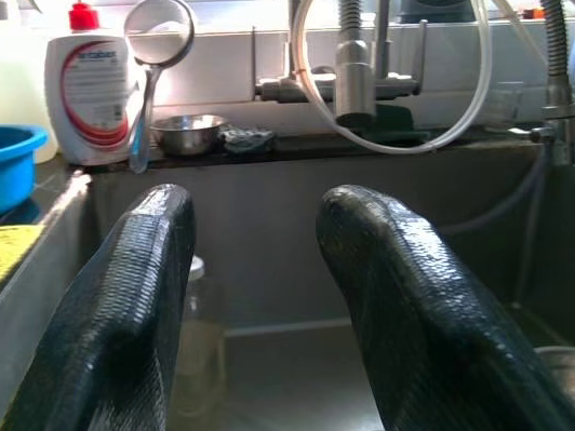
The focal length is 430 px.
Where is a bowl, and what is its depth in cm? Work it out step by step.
Pixel: (182, 136)
Edges: (155, 137), (219, 133)
Size in pixels = √((219 - 155)² + (137 - 133)²) = 64 px
Real size ≈ 6.4 cm
Depth = focal length × real size / size in pixels = 430 × 6.4 / 64 = 43.0 cm
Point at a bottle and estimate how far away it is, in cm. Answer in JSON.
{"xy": [7, 51], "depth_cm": 41.0}
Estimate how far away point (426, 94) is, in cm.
49.7
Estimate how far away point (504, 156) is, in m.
0.46
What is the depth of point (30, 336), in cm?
25.3
